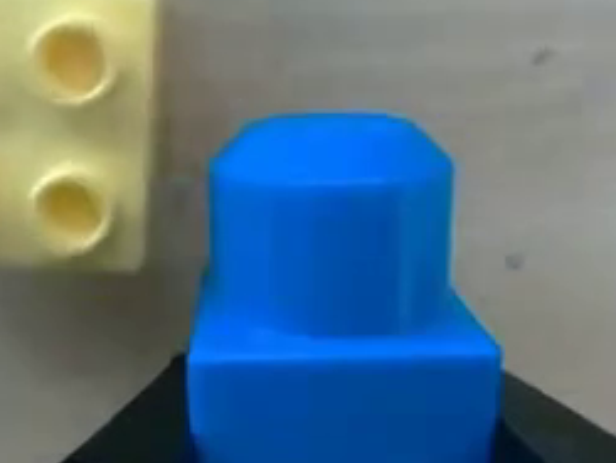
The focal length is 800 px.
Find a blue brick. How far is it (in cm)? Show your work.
Pixel: (343, 360)
Opposite edges: (190, 392), (496, 392)
Span in pixels = 496 - 190 = 306 px
Physical span ≈ 3.1 cm
Depth = focal length × physical span / span in pixels = 800 × 3.1 / 306 = 8.1 cm
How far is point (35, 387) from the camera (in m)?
0.119
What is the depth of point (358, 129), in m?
0.087
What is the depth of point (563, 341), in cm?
12.2
